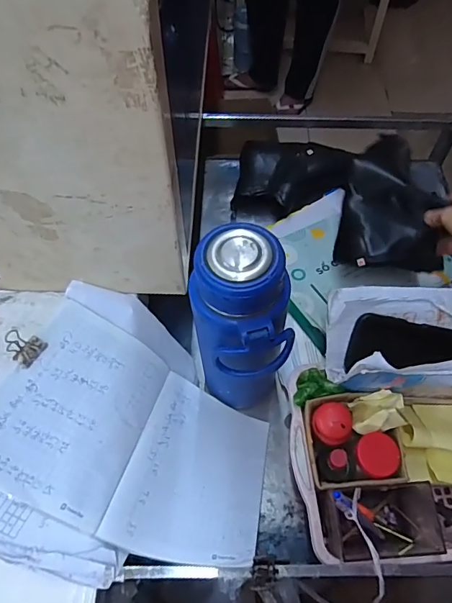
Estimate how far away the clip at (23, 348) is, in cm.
47.1
